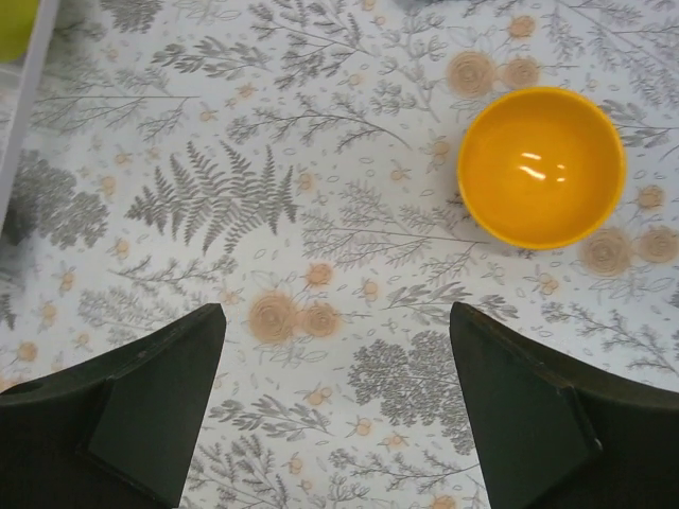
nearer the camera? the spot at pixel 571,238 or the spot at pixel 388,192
The spot at pixel 571,238.
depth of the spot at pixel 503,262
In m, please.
0.341 m.
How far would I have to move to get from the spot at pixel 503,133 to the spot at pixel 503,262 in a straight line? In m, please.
0.102 m.
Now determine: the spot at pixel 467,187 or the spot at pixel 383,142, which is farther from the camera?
The spot at pixel 383,142.
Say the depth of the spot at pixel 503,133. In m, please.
0.317 m.
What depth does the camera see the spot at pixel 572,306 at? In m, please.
0.335 m.
